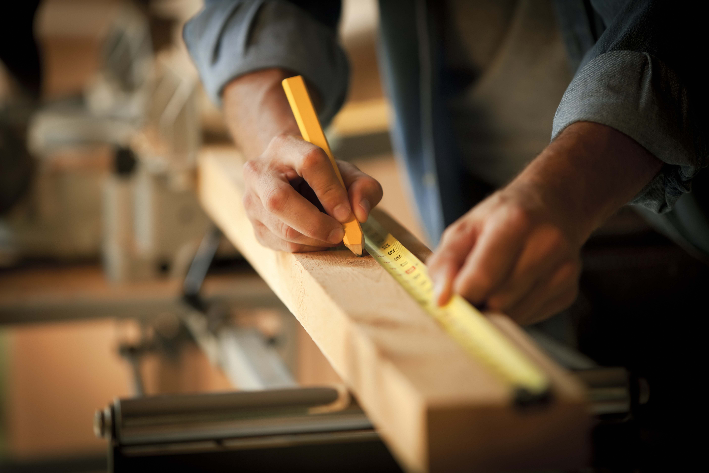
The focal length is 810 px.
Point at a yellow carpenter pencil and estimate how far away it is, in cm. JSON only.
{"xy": [320, 141], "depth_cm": 66.1}
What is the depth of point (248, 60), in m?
0.832
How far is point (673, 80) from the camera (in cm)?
59.4
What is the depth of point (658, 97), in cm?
58.0
